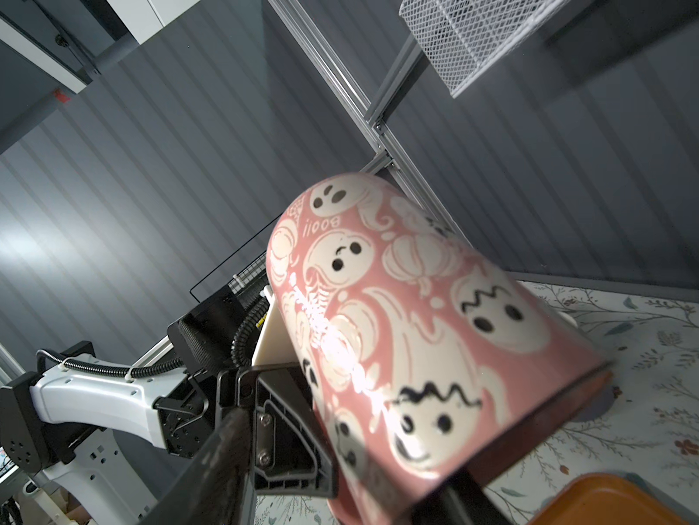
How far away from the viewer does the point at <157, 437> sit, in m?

0.281 meters

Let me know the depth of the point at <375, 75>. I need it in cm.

64.7 centimeters

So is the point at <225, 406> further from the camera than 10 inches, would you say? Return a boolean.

false

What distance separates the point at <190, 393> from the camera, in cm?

29.4 centimeters

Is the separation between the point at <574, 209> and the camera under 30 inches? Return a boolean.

true

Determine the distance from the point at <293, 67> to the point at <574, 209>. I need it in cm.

66.8 centimeters

